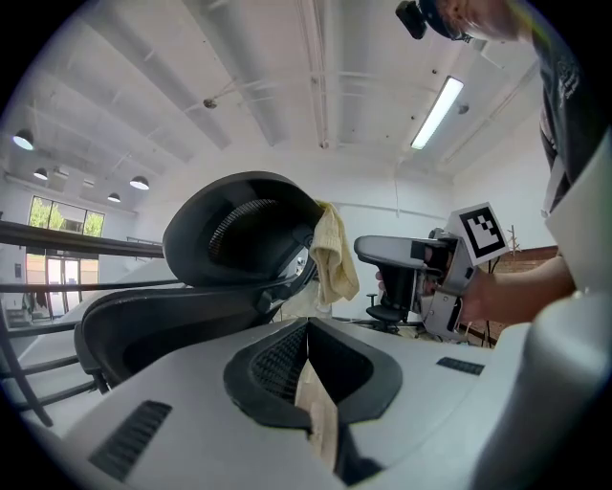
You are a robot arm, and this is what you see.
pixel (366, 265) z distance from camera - 2.48 m
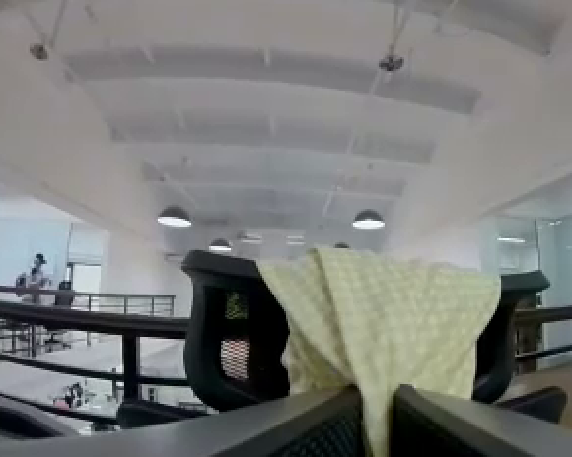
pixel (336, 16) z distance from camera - 2.61 m
